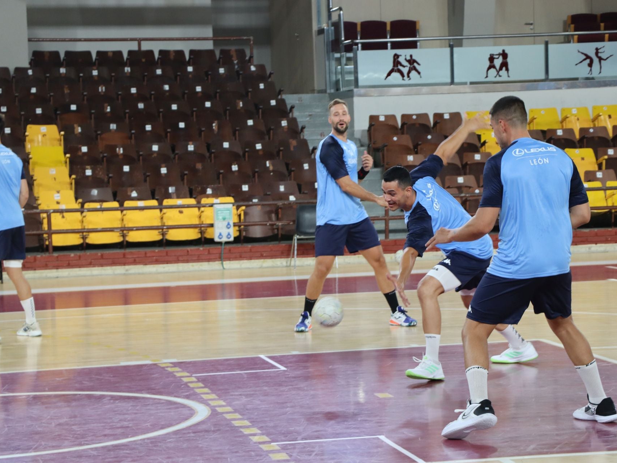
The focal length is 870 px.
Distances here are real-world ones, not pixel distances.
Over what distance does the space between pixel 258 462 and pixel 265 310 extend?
19.4 feet

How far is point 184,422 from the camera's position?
16.8ft

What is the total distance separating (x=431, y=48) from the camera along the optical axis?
20491 millimetres

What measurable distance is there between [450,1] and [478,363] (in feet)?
74.4

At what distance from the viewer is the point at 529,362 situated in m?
6.64

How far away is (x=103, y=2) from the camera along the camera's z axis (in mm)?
25480

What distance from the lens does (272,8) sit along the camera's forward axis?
28176mm

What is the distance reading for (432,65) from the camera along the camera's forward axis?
806 inches

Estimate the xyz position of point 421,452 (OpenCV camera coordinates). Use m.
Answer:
(0.57, 1.12, 4.38)

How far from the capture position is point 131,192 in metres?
16.1

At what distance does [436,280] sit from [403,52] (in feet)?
49.0

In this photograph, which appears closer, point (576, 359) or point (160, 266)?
point (576, 359)

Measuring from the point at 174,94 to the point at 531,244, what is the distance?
16.1 metres

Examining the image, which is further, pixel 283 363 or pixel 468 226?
pixel 283 363

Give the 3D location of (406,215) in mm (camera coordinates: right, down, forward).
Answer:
(730, -123, 6439)

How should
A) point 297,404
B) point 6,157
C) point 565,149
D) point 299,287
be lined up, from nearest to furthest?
point 297,404 → point 6,157 → point 299,287 → point 565,149

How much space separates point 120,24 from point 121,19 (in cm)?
15

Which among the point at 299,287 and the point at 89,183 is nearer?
the point at 299,287

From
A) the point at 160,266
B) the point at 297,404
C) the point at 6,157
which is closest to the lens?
the point at 297,404

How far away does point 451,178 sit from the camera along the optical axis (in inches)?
676

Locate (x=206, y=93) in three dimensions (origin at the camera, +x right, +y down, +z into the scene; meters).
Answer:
(-2.36, -3.19, 20.11)

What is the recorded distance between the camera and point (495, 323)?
4.71 m

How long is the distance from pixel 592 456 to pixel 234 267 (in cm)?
1164
